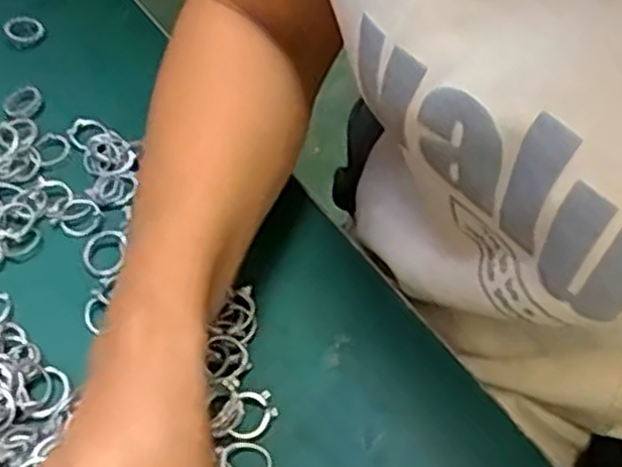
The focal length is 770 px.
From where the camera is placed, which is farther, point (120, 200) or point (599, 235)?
point (120, 200)

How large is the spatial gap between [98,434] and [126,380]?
1.9 cm

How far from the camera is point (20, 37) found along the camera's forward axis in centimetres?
53.0

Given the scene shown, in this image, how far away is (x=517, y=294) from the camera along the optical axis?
10.70 inches

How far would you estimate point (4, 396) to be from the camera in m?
0.351

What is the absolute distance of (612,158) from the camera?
0.688ft

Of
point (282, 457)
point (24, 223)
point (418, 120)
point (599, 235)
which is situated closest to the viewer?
point (599, 235)

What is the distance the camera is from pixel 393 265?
388 millimetres

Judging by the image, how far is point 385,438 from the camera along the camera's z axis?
0.337 meters

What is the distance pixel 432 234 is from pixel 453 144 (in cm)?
10.3

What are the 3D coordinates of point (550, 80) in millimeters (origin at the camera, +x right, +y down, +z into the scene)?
(69, -44, 219)

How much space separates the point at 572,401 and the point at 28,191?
0.310 meters

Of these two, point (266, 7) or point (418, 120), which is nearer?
point (418, 120)

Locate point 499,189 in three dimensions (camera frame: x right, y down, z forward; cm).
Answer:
(6.1, -1.4, 24.7)

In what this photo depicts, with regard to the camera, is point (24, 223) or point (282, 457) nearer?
point (282, 457)

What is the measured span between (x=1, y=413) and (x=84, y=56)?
0.265m

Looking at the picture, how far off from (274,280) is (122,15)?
0.267 meters

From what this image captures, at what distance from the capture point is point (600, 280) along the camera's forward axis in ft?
0.756

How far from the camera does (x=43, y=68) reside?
515mm

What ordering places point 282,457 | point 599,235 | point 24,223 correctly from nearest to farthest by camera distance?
point 599,235, point 282,457, point 24,223

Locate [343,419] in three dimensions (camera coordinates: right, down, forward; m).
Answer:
(0.015, 0.084, 0.344)

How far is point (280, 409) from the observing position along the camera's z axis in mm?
348

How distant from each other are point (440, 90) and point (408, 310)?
15.6 cm
